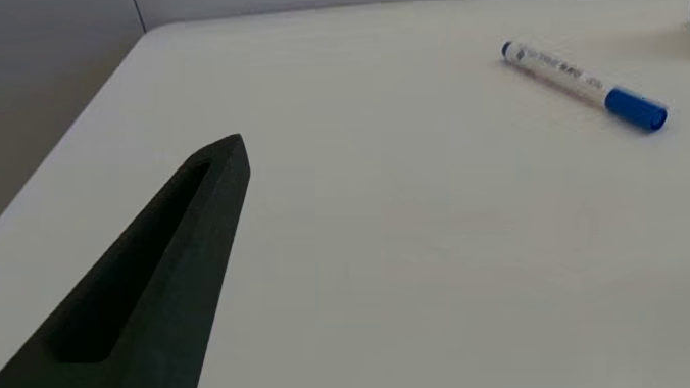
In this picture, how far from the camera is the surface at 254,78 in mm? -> ~535 mm
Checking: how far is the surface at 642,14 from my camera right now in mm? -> ~523 mm
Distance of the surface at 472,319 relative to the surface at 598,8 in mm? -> ~379 mm
